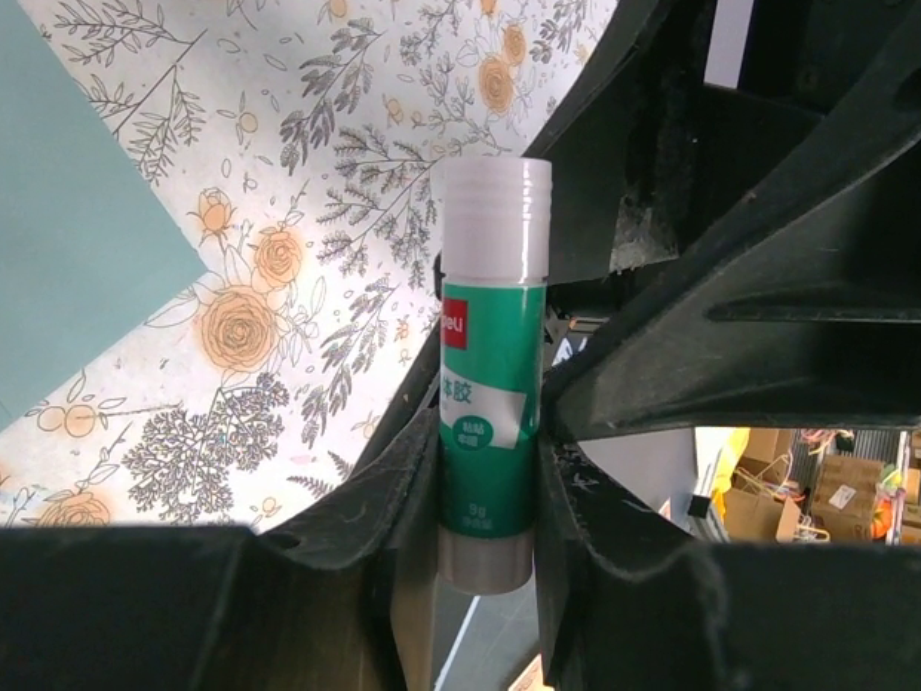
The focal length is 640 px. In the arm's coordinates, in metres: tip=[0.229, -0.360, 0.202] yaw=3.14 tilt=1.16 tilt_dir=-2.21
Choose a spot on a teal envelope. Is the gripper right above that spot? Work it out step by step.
Teal envelope: pixel (31, 245)
Going straight down, the gripper lands at: (116, 374)
Error right in the image ≈ -0.030 m
Error up in the image ≈ 0.050 m
Image right, in the arm's axes = (cos(yaw), sin(yaw)) = (cos(3.14), sin(3.14)) = (-1.000, 0.002)
Image up, in the arm's axes = (-sin(yaw), cos(yaw)) = (-0.002, -1.000)
Move = error right · image right + error up · image up = -0.030 · (-1.000, 0.002) + 0.050 · (-0.002, -1.000) = (0.030, -0.050) m
New position = tip + move = (0.229, -0.360) + (0.030, -0.050) = (0.259, -0.410) m
Distance to move = √(0.030² + (-0.050)²) = 0.058 m
Lined up (within 0.02 m)? 0.058 ≥ 0.02, so no
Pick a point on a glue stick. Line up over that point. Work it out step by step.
Glue stick: pixel (494, 257)
Going straight down, the gripper lands at: (116, 374)
Error right in the image ≈ -0.030 m (measured in the arm's xy plane; from this camera angle, the point appears right of the landing spot)
Error up in the image ≈ 0.035 m
Image right, in the arm's axes = (cos(yaw), sin(yaw)) = (cos(3.14), sin(3.14)) = (-1.000, 0.002)
Image up, in the arm's axes = (-sin(yaw), cos(yaw)) = (-0.002, -1.000)
Move = error right · image right + error up · image up = -0.030 · (-1.000, 0.002) + 0.035 · (-0.002, -1.000) = (0.030, -0.035) m
New position = tip + move = (0.229, -0.360) + (0.030, -0.035) = (0.259, -0.395) m
Distance to move = √(0.030² + (-0.035)²) = 0.046 m
Lined up to begin with (within 0.02 m)? 0.046 ≥ 0.02, so no
